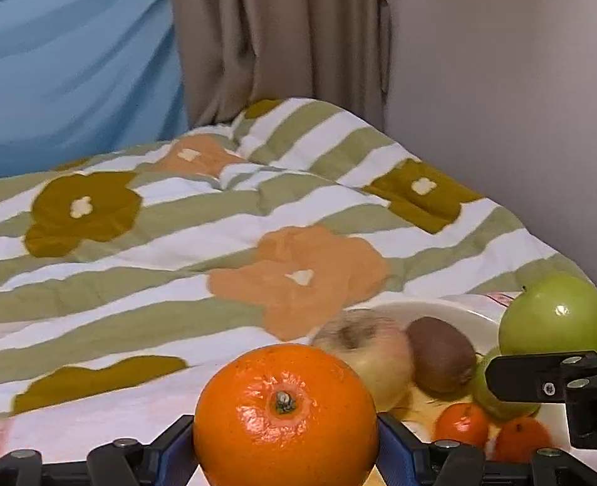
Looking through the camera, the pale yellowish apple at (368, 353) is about 0.274 m away.
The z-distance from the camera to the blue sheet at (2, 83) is 1.115 m.
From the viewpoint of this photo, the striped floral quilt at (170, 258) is 0.761 m away.
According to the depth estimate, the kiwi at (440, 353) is 0.309 m from the camera.
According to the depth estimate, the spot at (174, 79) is 1.369 m from the camera.
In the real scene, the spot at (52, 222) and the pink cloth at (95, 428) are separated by 0.661 m, point to point.
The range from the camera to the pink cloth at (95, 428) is 0.295 m.
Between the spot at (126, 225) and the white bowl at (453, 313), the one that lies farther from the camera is the spot at (126, 225).
